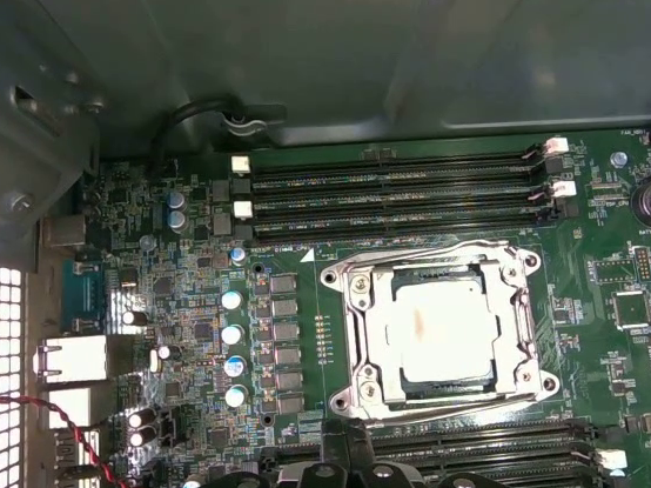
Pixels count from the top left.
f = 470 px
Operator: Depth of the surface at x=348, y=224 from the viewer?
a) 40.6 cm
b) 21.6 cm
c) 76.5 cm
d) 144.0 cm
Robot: b)
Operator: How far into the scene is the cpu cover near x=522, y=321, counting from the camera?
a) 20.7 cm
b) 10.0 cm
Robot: a)
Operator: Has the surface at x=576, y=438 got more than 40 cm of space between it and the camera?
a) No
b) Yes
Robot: a)
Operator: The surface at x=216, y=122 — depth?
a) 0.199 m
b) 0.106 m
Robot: a)
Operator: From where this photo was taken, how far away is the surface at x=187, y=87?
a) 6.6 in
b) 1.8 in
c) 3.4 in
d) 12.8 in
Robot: a)
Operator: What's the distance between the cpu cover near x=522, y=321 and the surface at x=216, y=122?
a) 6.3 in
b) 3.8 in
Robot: a)
